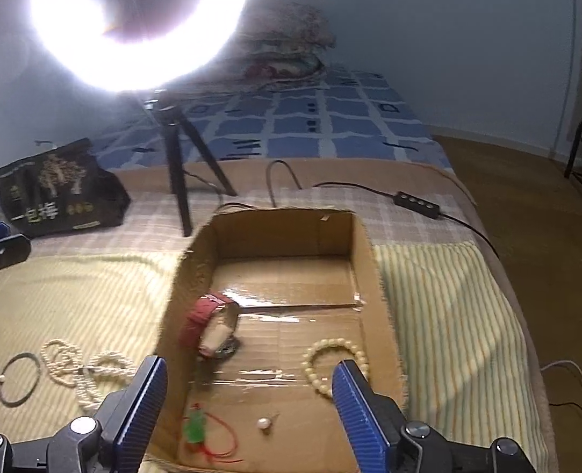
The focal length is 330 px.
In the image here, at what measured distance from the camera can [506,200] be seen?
3.747ft

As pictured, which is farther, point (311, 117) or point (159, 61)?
point (311, 117)

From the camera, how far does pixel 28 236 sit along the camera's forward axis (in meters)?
0.457

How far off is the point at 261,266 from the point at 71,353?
0.236 m

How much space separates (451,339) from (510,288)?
0.153 metres

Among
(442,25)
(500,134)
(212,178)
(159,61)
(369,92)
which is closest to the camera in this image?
(159,61)

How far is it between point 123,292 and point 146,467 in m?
0.213

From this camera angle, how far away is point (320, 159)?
59.4cm

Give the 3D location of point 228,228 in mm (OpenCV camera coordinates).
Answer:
(-69, -9, 363)

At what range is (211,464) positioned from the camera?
7.95 inches

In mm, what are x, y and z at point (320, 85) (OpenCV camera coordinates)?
(121, -562, 1139)

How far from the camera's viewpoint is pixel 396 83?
1.470m

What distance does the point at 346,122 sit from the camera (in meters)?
0.809

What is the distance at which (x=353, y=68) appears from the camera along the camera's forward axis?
144.1cm

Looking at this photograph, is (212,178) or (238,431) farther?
(212,178)

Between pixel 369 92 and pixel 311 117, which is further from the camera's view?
pixel 369 92

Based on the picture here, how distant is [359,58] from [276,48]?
616mm

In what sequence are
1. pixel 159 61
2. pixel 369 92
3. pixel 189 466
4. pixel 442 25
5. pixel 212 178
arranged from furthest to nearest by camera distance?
pixel 442 25
pixel 369 92
pixel 212 178
pixel 159 61
pixel 189 466

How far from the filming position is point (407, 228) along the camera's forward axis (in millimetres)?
430

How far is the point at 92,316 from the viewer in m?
0.325

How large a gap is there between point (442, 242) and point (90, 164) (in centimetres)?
49.8

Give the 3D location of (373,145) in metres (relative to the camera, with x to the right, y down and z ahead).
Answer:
(0.181, -0.197, 0.683)

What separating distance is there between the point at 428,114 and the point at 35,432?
6.097 feet
